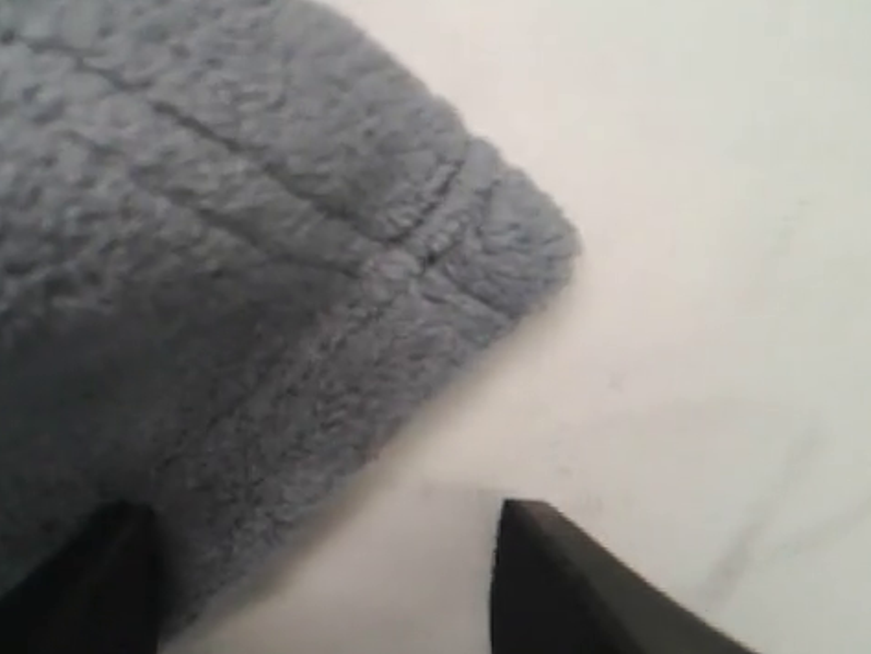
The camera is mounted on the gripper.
### Test item: indicate whether the towel near (10, 242) is located left or right of the gripper.
A: left
B: right
A

### What vertical correction in the tool frame aligns the tool tip with the towel near (10, 242)?
A: down: 51 millimetres
B: up: 51 millimetres
B

